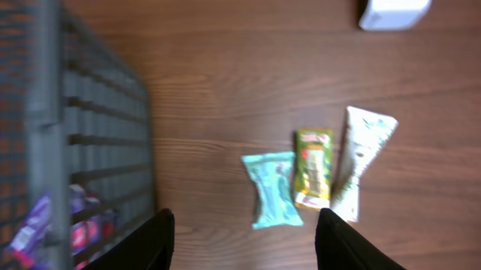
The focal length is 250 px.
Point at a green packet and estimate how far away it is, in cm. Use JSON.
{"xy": [313, 138], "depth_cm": 39.4}
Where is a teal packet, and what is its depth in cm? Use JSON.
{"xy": [269, 166], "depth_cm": 41.9}
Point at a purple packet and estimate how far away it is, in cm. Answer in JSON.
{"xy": [31, 235], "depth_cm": 37.9}
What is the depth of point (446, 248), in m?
0.415
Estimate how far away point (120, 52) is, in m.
0.482
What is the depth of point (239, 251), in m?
0.443
